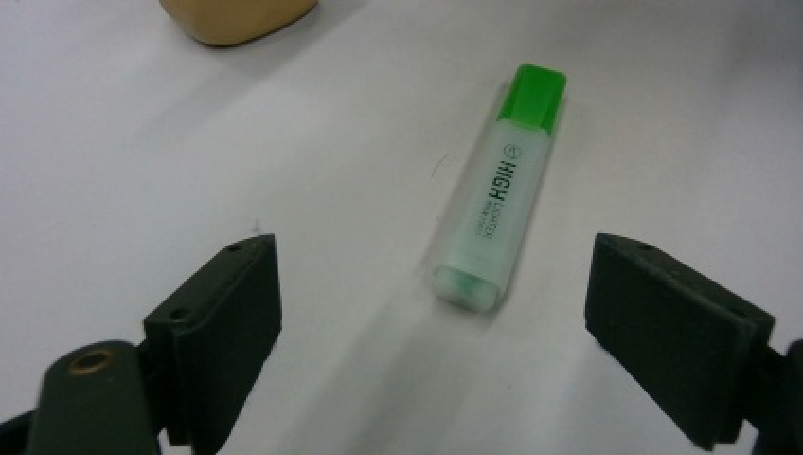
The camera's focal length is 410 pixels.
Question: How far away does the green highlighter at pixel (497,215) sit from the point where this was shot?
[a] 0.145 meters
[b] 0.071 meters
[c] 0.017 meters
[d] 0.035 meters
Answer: a

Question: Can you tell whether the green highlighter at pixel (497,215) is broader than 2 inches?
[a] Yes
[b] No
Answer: b

